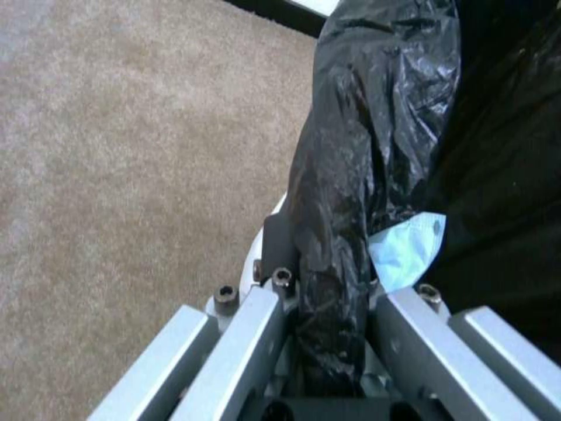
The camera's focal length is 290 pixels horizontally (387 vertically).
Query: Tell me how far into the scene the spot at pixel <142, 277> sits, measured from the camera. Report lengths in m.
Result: 0.380 metres
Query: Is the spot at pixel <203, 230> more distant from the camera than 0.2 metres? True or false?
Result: true
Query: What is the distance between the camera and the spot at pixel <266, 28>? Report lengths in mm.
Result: 715 millimetres
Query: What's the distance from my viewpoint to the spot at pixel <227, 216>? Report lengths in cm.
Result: 46.0 centimetres
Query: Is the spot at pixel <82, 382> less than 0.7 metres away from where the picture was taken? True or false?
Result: true
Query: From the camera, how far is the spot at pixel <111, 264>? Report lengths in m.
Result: 0.376 metres
